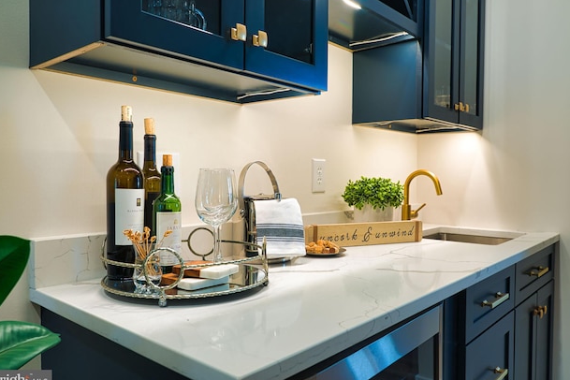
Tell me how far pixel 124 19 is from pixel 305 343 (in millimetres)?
632

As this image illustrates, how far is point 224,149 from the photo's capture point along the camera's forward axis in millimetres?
1389

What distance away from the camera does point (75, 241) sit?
1.02 metres

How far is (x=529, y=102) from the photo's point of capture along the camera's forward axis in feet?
6.61

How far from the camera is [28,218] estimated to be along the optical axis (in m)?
0.97

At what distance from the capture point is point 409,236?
1.69 metres

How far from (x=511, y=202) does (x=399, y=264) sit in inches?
43.1

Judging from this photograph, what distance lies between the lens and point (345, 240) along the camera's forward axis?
1.56m

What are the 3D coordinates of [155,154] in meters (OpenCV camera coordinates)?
(-0.32, -0.09, 1.10)

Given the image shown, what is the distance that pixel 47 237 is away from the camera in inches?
39.2

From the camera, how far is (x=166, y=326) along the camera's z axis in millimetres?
738

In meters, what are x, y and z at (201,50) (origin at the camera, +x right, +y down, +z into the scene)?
(-0.17, -0.29, 0.92)

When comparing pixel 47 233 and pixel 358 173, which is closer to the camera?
pixel 47 233

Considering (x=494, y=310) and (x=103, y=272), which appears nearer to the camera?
(x=103, y=272)

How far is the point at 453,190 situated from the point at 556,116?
56cm

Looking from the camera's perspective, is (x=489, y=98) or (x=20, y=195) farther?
(x=489, y=98)

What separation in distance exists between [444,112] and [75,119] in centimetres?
142

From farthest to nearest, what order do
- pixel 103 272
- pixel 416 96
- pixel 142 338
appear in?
pixel 416 96
pixel 103 272
pixel 142 338

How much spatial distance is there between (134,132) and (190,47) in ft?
1.12

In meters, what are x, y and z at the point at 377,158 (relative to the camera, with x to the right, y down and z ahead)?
(0.44, -0.15, 2.09)

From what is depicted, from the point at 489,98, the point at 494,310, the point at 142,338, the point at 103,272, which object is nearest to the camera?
the point at 142,338

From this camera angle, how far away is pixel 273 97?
134cm

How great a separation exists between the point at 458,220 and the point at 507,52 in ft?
2.71
